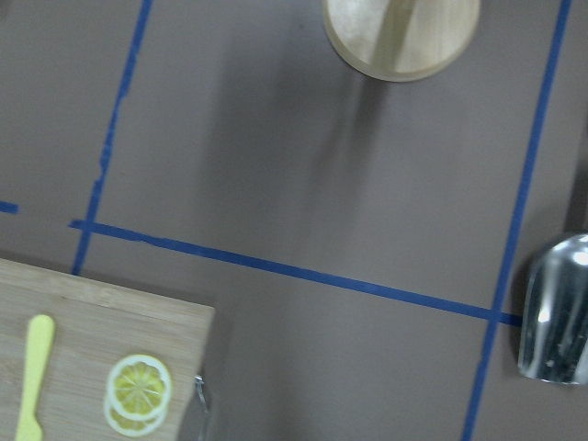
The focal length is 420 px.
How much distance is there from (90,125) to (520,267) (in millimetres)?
437

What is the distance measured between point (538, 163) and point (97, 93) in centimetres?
43.3

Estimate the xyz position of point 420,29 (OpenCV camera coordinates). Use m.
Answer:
(0.118, -0.179, 0.401)

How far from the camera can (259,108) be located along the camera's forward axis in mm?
413

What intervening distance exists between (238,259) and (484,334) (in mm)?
245

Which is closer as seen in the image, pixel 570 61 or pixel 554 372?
pixel 554 372

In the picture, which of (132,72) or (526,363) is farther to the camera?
(132,72)

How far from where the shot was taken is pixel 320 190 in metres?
0.41

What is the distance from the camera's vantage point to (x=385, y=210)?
40.8 cm

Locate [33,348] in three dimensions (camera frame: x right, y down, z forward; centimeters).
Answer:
(-23.9, 11.9, 38.8)

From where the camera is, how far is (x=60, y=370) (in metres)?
0.39

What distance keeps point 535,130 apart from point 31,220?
495 millimetres

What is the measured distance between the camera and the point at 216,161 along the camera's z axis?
0.41 m

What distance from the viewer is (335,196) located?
0.41 m

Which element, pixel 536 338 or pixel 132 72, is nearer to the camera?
pixel 536 338

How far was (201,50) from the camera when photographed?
416 millimetres

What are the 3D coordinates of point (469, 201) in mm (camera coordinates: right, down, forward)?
(167, -17, 407)

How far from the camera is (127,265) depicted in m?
0.41

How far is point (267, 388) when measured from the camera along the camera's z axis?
404 millimetres

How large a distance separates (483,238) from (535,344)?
0.10 m

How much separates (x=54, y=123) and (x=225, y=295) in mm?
237
